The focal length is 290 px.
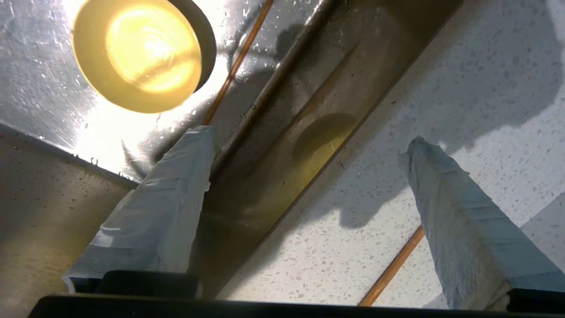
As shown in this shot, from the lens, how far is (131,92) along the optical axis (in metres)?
0.308

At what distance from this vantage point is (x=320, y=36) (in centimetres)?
30.8

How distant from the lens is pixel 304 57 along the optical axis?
31.4 cm

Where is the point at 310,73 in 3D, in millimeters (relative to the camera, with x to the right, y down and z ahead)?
(30, -97, 319)

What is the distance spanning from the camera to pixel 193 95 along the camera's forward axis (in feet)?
1.094

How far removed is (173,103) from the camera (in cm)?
30.6

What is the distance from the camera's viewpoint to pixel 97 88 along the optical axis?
0.972 feet

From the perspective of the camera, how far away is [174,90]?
0.310 meters

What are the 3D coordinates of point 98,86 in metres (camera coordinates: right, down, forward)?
(-0.194, -0.077, 0.296)

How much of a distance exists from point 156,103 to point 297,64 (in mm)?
160

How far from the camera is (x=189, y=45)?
0.292 meters

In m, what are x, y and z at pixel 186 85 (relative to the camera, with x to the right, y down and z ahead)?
(-0.105, -0.081, 0.306)

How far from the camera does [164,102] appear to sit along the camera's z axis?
308 millimetres
